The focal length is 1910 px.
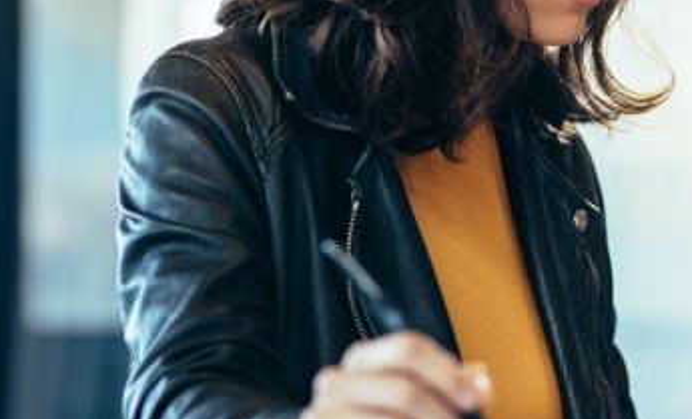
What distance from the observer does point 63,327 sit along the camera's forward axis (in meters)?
3.90

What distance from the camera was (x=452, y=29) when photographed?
5.11 feet

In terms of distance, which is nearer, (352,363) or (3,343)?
(352,363)

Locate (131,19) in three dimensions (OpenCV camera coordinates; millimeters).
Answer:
(-422, -376, 3794)

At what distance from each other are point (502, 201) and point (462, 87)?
0.14 m

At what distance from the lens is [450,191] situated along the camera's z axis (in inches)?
62.6

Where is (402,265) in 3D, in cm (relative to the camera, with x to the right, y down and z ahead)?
(4, 4, 144)

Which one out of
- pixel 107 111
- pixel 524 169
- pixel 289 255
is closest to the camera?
pixel 289 255

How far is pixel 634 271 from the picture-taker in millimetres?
3247

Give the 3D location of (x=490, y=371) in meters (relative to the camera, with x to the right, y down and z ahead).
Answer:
(0.11, 0.13, 1.49)

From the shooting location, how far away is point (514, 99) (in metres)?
1.71

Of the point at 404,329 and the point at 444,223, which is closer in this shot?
the point at 404,329

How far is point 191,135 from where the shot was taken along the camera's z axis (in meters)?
1.33

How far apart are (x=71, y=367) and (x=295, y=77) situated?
2535 mm

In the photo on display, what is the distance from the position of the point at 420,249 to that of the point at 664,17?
6.06ft

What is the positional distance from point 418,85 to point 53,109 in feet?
8.24

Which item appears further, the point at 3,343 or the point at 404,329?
the point at 3,343

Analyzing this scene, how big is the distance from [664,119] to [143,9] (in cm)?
112

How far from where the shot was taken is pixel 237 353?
1195 millimetres

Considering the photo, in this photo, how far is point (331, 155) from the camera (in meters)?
1.44

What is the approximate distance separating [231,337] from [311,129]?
269mm

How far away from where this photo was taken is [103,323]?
385 cm

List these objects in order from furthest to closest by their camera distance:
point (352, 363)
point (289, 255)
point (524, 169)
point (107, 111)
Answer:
point (107, 111), point (524, 169), point (289, 255), point (352, 363)
